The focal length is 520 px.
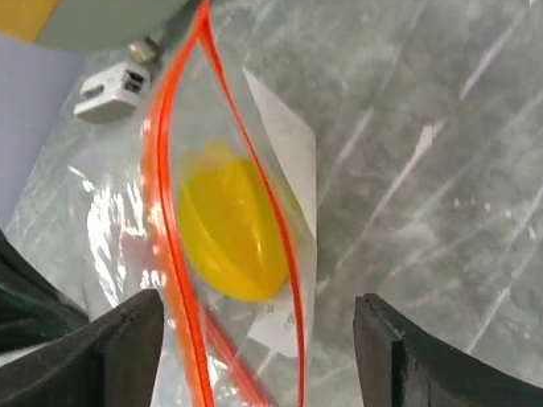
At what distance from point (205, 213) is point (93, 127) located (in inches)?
14.10

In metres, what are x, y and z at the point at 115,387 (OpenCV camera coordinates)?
(-0.031, 0.037, 0.103)

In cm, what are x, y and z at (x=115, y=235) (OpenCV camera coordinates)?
(-13.1, 2.7, 43.6)

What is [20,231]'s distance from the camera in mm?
642

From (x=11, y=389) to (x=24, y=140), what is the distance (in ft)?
2.231

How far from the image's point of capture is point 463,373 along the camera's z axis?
82 millimetres

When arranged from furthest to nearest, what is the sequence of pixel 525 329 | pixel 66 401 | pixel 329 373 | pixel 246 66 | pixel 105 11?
1. pixel 105 11
2. pixel 246 66
3. pixel 329 373
4. pixel 525 329
5. pixel 66 401

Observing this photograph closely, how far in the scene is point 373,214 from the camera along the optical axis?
0.782 feet

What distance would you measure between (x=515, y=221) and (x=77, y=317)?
0.276 meters

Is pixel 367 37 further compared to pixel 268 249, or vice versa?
pixel 367 37

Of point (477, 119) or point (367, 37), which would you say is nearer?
point (477, 119)

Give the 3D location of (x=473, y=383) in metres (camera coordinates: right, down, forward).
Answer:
(0.031, 0.027, 0.077)

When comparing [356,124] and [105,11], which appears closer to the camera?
[356,124]

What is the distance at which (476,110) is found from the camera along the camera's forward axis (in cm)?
21.4

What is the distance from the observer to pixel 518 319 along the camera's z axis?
176 millimetres

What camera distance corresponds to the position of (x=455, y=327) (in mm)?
193

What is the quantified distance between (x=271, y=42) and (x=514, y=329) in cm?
23.8

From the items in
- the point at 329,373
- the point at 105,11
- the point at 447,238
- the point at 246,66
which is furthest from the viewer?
the point at 105,11

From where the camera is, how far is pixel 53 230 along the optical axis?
55.4 centimetres

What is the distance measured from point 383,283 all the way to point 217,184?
8.7 cm

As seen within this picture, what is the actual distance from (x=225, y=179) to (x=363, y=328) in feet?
0.426

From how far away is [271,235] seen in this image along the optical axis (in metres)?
0.237

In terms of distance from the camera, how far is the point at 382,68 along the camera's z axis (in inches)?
10.30
